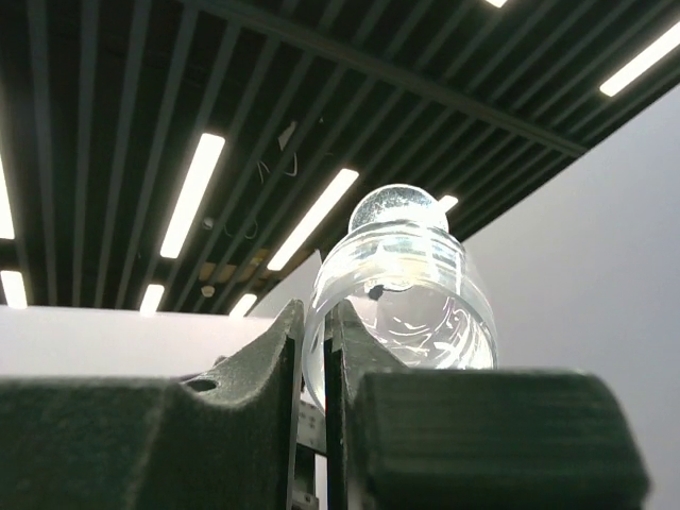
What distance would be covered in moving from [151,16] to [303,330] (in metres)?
1.83

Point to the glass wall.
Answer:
[409, 303]

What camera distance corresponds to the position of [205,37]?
163.3cm

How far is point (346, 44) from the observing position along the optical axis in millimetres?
1634

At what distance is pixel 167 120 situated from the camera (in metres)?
1.89

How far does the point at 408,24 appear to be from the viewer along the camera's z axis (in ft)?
5.33

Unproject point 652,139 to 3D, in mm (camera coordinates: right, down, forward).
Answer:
(425, -163, 563)

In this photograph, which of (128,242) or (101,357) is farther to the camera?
(128,242)

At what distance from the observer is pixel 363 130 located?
2.12m

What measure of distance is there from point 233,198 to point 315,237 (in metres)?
0.75

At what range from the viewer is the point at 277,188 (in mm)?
2505

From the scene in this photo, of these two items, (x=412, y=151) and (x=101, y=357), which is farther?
(x=412, y=151)

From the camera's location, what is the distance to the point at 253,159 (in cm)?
220.3

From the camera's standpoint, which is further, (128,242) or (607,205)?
(128,242)

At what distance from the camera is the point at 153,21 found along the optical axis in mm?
1562

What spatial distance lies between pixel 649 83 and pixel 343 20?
163.6cm

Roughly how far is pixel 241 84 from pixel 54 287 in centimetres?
231.1

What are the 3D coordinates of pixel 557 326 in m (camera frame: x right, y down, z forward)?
(0.334, 0.104, 0.640)
